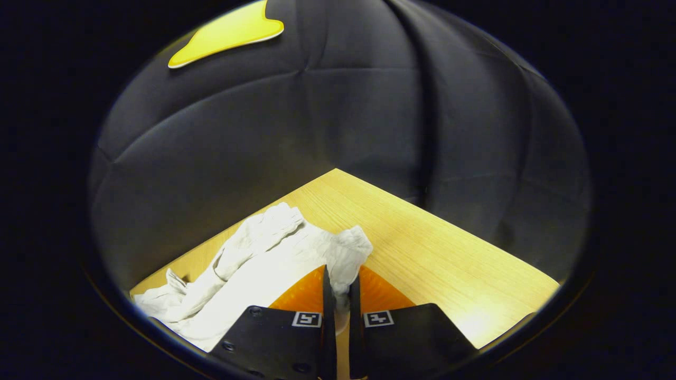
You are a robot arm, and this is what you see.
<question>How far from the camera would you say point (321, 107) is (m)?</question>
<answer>Looks like 0.269 m.</answer>
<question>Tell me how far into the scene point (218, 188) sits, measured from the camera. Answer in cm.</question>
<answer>About 24.1 cm.</answer>
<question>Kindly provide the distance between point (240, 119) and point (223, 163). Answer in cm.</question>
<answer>Best guess: 8.6 cm.</answer>
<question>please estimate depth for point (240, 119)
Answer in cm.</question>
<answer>Looks like 20.2 cm.</answer>
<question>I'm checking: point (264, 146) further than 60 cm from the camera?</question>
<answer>No</answer>
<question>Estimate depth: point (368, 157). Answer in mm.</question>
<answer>Point (368, 157) sits about 397 mm away.</answer>
